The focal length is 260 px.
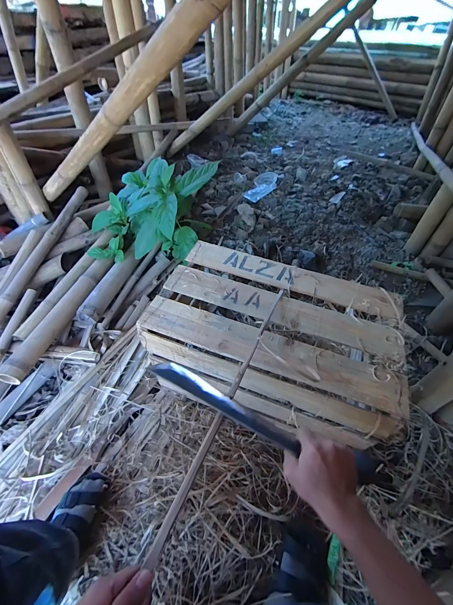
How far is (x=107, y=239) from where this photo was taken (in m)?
1.196

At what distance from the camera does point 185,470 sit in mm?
686

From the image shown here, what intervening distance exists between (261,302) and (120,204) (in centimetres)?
85.7

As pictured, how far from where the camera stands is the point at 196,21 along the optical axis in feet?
1.661

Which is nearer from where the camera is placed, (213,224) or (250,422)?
(250,422)

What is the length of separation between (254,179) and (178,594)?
1.982m

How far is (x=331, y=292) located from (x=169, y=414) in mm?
610

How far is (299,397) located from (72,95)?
159.3 cm

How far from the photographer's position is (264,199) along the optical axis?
1695 millimetres

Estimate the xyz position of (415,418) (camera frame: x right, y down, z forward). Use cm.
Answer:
(53.6, 32.9, 73.7)

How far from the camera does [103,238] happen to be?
119.2 cm

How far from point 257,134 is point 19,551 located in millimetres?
2804

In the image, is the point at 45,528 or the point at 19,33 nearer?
the point at 45,528

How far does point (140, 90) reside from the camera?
2.131 ft

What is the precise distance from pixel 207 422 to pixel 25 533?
43.9 centimetres

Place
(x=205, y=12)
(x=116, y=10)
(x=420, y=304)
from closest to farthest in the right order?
1. (x=205, y=12)
2. (x=420, y=304)
3. (x=116, y=10)

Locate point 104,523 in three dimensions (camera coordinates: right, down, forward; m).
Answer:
(-0.297, 0.538, 0.634)

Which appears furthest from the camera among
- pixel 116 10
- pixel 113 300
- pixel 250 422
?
pixel 116 10

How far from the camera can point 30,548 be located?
1.399 ft

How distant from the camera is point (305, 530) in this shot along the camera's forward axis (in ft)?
1.991

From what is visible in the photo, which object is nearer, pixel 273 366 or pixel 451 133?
pixel 273 366

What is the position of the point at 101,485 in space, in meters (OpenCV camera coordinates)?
(-0.321, 0.468, 0.665)

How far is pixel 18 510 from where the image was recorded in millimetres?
639
